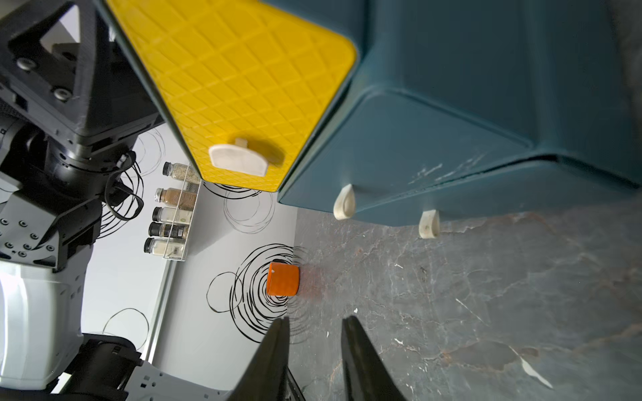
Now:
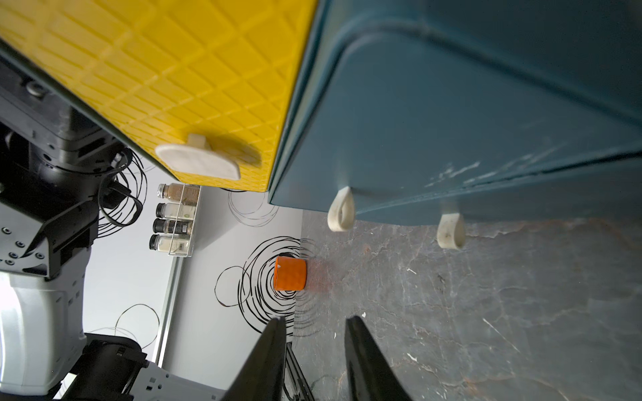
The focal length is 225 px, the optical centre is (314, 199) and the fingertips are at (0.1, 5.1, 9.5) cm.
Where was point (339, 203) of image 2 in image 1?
[343, 197]
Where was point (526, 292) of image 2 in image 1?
[487, 272]
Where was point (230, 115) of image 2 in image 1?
[274, 125]
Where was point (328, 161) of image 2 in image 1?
[337, 164]
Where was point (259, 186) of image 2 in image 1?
[272, 186]
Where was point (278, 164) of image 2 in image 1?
[296, 166]
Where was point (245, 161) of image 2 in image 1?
[270, 161]
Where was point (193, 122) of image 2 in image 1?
[244, 129]
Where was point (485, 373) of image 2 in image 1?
[457, 343]
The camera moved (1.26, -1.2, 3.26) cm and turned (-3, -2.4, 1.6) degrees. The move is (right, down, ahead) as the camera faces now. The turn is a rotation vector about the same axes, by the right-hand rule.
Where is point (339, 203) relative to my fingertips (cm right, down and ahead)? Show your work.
Same point in image 1: (343, 197)
Lens distortion: small
With the camera's turn undone = (343, 197) rotated by (3, 2.4, -1.6) degrees = (352, 184)
Disparity in y = 184 - 203 = -19 px
Pixels from centre = 184 - 199 = -15 px
Depth = (focal length · move down - pixels from centre · move ahead) / disparity = (225 · (-1.2) - (-15) · 3.26) / (-19) = (-270 - (-48.9)) / (-19) = -221.1 / (-19) = 11.6 cm
Right of the camera = (x - centre x) · depth / focal length = (339 - 314) · 11.6 / 225 = 1.3 cm
Down from the camera = (y - centre y) · depth / focal length = (203 - 199) · 11.6 / 225 = 0.2 cm
Offset = (right, down, depth) - fingertips = (1.3, 0.2, 11.6) - (0.1, 5.1, 9.5) = (1.2, -4.9, 2.1) cm
Between the fingers? no
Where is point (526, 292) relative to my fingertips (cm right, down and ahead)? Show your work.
Same point in image 1: (487, 272)
Lens distortion: small
With the camera's turn undone = (487, 272) rotated by (3, 2.4, -1.6) degrees = (502, 256)
Disparity in y = 256 - 292 = -36 px
Pixels from centre = 256 - 199 = 57 px
Depth = (focal length · move down - pixels from centre · move ahead) / disparity = (225 · (-1.2) - 57 · 3.26) / (-36) = (-270 - 185.82) / (-36) = -455.82 / (-36) = 12.7 cm
Right of the camera ≈ 12.0 cm
Down from the camera ≈ 4.9 cm
Offset = (right, down, depth) - fingertips = (12.0, 4.9, 12.7) - (0.1, 5.1, 9.5) = (11.9, -0.2, 3.2) cm
Between the fingers? no
